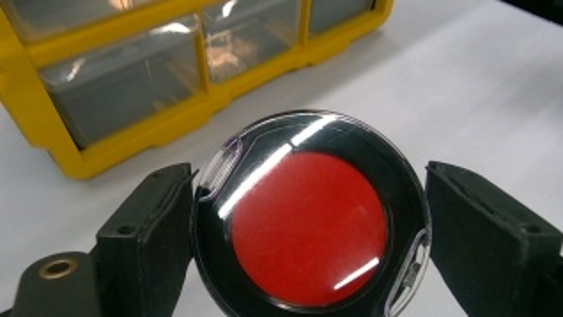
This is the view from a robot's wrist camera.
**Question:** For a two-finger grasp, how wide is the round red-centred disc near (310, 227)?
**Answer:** 3.4 cm

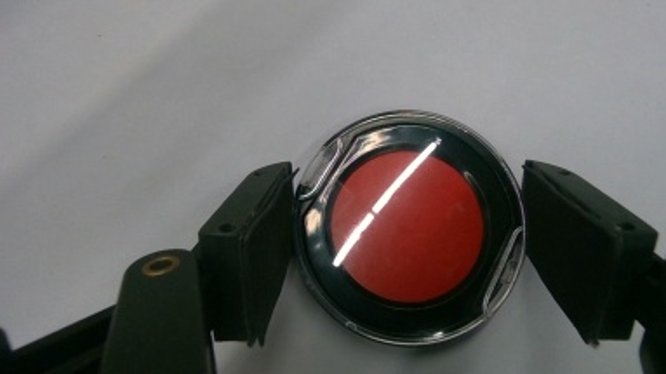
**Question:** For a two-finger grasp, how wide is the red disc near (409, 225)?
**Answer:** 3.4 cm

